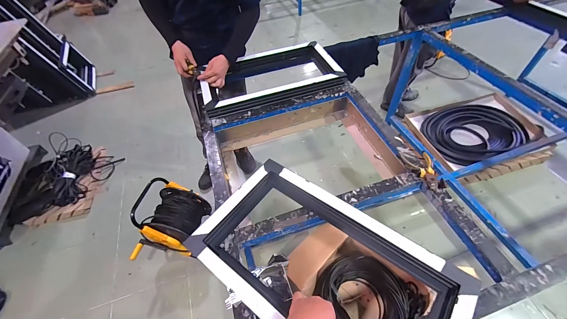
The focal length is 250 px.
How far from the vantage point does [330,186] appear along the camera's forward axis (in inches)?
69.03

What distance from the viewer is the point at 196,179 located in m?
2.01

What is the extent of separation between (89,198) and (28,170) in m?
0.64

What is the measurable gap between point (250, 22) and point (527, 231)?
1972 millimetres

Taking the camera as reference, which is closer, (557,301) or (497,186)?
(557,301)

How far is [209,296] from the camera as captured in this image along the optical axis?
4.455 feet

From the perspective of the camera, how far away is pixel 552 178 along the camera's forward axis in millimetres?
1658

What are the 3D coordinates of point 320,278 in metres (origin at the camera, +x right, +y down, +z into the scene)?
(0.192, 0.612, 1.299)

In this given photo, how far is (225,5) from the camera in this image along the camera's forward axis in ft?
3.40

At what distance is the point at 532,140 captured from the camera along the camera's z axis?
1726mm

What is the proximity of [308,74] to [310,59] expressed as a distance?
1.62m

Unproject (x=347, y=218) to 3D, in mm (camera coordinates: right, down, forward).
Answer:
(168, 155, 665)

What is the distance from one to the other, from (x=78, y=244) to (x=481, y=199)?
264.8 cm

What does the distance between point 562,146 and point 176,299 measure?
274.3 centimetres

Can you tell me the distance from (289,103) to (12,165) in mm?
2216

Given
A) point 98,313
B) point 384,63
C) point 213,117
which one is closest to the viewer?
point 213,117

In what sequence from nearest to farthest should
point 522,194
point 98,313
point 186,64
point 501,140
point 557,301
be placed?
point 186,64, point 557,301, point 98,313, point 522,194, point 501,140

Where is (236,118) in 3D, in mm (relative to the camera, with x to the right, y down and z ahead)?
(-186, -164, 1002)

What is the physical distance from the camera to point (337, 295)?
1.23 meters

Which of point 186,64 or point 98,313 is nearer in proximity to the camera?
point 186,64

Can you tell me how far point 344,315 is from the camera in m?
1.17

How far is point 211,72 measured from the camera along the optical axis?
107.7cm
